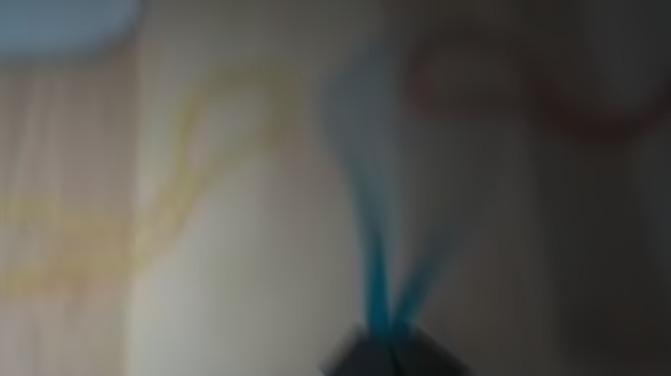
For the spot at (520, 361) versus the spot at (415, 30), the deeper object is the spot at (415, 30).
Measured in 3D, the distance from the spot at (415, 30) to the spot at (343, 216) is eight centimetres.
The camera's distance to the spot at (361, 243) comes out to twenty-four centimetres.
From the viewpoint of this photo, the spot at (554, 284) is twenty-three centimetres away.
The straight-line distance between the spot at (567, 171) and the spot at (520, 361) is seven centimetres.
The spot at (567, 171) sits twenty-five centimetres from the camera.
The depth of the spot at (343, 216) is twenty-four centimetres.
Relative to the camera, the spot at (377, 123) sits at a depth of twenty-six centimetres.
